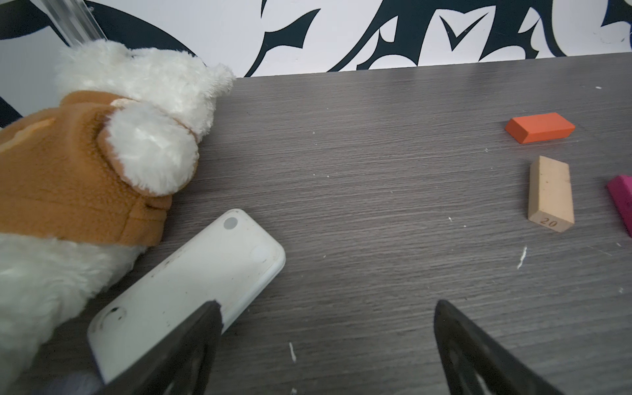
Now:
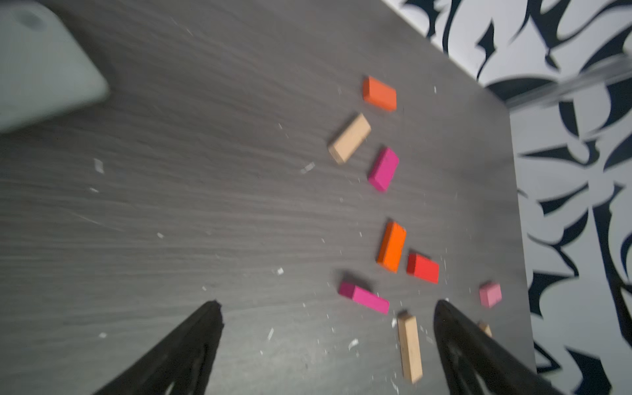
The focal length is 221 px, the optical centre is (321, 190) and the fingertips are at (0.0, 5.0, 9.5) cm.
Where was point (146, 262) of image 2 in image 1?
out of view
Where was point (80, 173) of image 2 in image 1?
[278, 369]
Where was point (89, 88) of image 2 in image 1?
[273, 261]
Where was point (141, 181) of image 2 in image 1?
[337, 356]
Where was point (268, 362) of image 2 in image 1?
out of view
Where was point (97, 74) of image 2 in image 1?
[277, 246]
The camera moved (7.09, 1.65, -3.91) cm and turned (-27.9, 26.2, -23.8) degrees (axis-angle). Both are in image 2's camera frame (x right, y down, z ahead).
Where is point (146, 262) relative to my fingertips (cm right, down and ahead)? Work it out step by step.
Match in image 1: out of view, so can't triangulate
Depth ≈ 18.2 cm
Right of the camera ≈ -14.5 cm
Down from the camera ≈ 5.7 cm
From the fingertips = (right, down, depth) − fingertips = (-14.5, 5.7, 18.2) − (0.0, 5.0, 9.5) = (-14.5, 0.7, 8.7) cm
Between the fingers? no
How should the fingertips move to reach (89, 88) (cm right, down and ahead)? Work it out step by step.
Match in image 1: (273, 261)
Lens distortion: small
With the camera's turn undone = (273, 261) rotated by (27.9, -26.2, 23.8) degrees = (140, 98)
Disparity in x = 140 − 89 = 51 px
Pixels from centre = 140 − 321 = -181 px
Depth = (focal length × move right − pixels from centre × move ahead) ÷ disparity = (221 × 7.09 − (-181) × (-3.91)) ÷ 51 = (1566.89 − 707.71) ÷ 51 = 859.18 ÷ 51 = 16.8 cm
Right of the camera ≈ -17.8 cm
Down from the camera ≈ -7.3 cm
From the fingertips = (right, down, depth) − fingertips = (-17.8, -7.3, 16.8) − (0.0, 5.0, 9.5) = (-17.8, -12.3, 7.3) cm
Between the fingers? no
